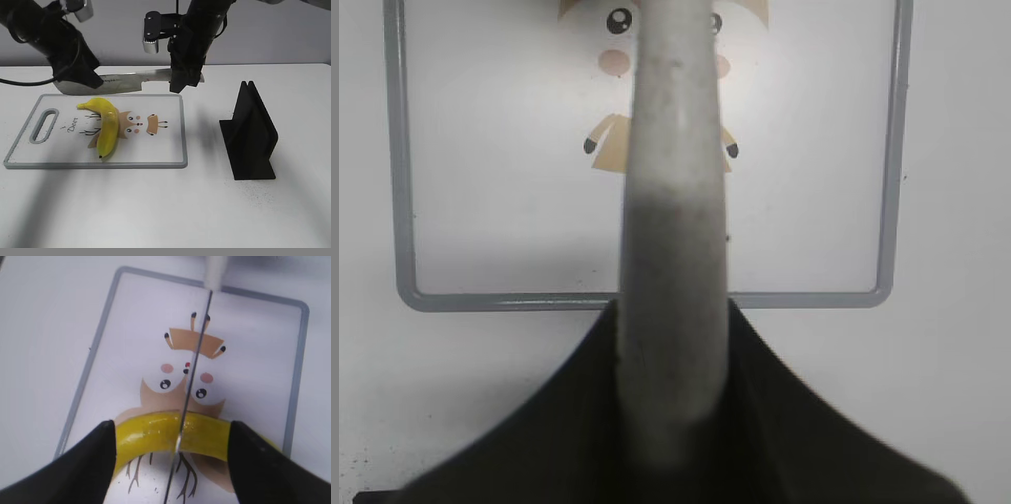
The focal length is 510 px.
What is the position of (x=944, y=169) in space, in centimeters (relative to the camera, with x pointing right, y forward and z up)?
(12.2, 23.7, 2.9)

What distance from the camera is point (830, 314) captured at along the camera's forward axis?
0.802 ft

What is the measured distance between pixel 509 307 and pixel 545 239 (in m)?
0.035

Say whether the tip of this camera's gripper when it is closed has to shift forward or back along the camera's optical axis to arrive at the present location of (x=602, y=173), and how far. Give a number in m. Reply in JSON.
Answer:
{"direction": "forward", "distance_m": 0.103}

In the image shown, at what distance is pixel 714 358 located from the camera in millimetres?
83

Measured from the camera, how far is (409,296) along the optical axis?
0.225 m

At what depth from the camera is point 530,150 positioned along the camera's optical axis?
8.71 inches

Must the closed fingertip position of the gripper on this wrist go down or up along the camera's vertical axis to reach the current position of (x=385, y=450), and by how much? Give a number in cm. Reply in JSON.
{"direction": "down", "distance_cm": 7.4}

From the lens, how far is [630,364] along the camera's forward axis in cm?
8.2

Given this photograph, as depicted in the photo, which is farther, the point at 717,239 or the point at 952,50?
the point at 952,50

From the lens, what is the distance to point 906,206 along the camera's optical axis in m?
0.238

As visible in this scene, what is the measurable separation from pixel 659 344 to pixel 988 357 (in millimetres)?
235

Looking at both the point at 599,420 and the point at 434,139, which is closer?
the point at 599,420

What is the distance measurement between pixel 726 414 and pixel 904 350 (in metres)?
0.194

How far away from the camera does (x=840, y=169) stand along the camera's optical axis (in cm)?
23.0

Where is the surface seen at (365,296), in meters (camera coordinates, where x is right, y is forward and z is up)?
(-0.137, 0.228, -0.028)

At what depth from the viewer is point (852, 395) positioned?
250 mm

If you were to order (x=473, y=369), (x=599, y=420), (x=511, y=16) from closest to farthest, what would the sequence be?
(x=599, y=420) → (x=511, y=16) → (x=473, y=369)

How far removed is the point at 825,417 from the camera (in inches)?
2.87

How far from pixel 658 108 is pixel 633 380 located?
0.043 metres

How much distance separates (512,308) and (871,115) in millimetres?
181

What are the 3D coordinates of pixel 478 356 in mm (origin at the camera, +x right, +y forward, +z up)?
(-90, 235, -56)

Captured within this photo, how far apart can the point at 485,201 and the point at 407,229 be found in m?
0.035

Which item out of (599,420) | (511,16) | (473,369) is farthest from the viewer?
(473,369)

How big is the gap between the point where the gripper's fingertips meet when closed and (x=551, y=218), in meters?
0.121

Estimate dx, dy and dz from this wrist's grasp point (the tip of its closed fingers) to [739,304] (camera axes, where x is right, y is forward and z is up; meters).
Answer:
(0.030, 0.114, -0.007)

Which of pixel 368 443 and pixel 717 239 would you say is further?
pixel 368 443
